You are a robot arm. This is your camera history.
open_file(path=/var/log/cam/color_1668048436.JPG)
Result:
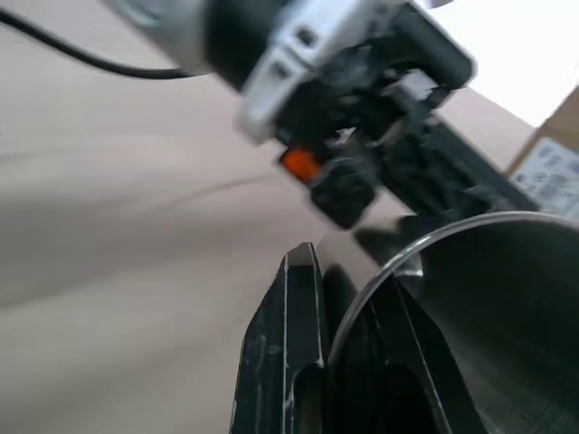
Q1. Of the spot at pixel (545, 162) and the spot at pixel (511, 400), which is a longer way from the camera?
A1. the spot at pixel (545, 162)

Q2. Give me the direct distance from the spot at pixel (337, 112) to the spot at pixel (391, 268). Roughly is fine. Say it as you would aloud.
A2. seven centimetres

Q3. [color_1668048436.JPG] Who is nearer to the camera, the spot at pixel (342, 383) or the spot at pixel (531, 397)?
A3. the spot at pixel (342, 383)

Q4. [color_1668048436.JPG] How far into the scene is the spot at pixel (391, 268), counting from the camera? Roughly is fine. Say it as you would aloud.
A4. six centimetres

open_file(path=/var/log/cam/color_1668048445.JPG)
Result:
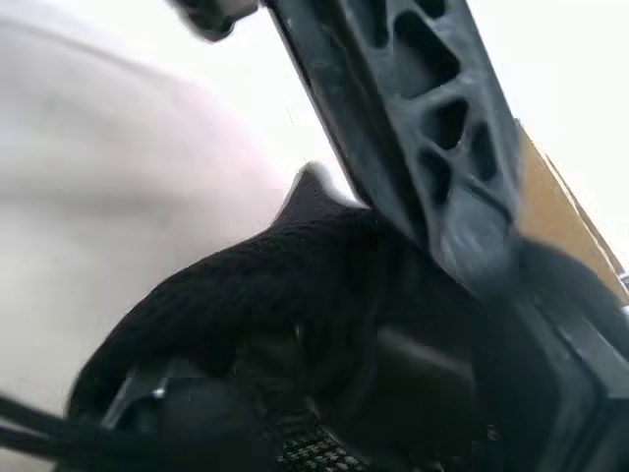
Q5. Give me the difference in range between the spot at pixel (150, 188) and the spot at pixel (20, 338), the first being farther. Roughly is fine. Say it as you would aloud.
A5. six centimetres

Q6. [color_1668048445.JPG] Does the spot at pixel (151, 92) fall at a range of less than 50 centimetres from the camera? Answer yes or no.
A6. yes

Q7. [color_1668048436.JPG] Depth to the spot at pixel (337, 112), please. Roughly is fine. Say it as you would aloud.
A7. twelve centimetres

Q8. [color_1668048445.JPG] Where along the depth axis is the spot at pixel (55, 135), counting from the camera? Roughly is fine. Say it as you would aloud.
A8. seventeen centimetres

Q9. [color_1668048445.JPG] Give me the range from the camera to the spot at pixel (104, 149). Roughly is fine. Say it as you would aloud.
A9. eighteen centimetres

